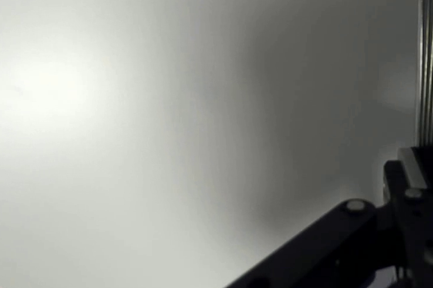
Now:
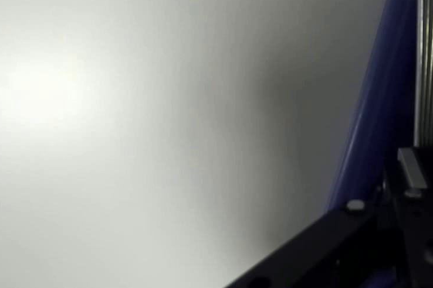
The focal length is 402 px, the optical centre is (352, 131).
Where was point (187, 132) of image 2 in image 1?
[251, 136]
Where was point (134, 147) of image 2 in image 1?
[195, 154]
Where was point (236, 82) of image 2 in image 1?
[304, 83]
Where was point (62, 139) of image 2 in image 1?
[119, 150]
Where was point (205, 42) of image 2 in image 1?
[269, 43]
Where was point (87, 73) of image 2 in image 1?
[142, 82]
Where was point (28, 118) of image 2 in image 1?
[82, 130]
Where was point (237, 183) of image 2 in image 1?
[306, 185]
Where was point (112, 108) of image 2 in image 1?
[170, 116]
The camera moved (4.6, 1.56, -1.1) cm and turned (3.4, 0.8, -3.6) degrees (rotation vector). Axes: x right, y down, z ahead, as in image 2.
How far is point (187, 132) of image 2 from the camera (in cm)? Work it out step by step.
Same point in image 1: (251, 136)
Lens distortion: small
Corrected for the turn = (251, 136) rotated by (-3.4, -0.8, 3.6) degrees = (244, 153)
Disparity in x = 244 - 187 = 57 px
Pixels from centre = 244 - 352 = -108 px
Depth = (focal length · move right - pixels from centre · move ahead) / disparity = (402 · 4.6 - (-108) · (-1.1)) / 57 = (1849.2 - 118.8) / 57 = 1730.4 / 57 = 30.4 cm
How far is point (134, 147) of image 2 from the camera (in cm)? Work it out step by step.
Same point in image 1: (195, 154)
Lens distortion: small
Corrected for the turn = (195, 154) rotated by (-3.4, -0.8, 3.6) degrees = (186, 168)
Disparity in x = 186 - 134 = 52 px
Pixels from centre = 186 - 352 = -166 px
Depth = (focal length · move right - pixels from centre · move ahead) / disparity = (402 · 4.6 - (-166) · (-1.1)) / 52 = (1849.2 - 182.6) / 52 = 1666.6 / 52 = 32.0 cm
